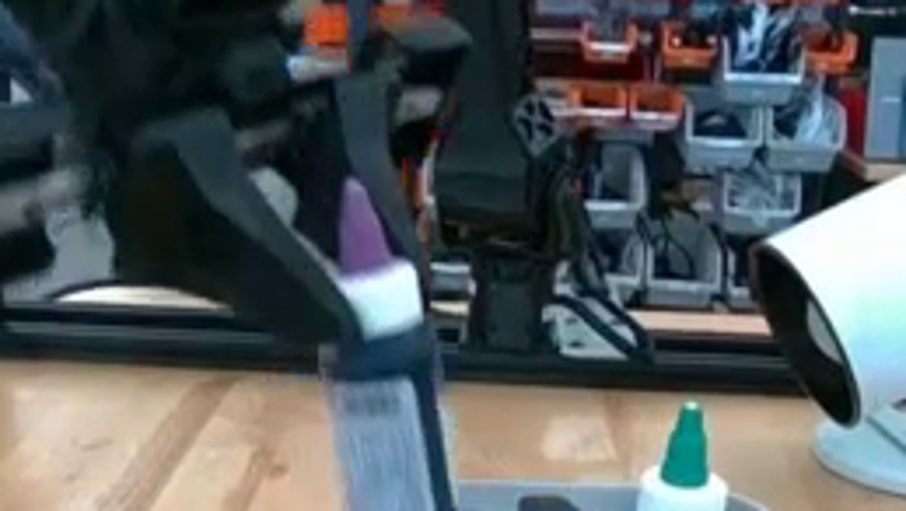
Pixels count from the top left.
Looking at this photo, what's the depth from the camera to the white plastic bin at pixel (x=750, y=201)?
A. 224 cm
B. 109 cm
A. 224 cm
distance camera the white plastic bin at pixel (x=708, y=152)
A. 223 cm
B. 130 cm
A. 223 cm
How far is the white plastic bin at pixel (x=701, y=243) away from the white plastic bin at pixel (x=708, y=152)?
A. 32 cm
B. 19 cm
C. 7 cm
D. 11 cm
B. 19 cm
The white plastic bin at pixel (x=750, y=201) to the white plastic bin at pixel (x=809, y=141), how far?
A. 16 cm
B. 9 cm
A. 16 cm
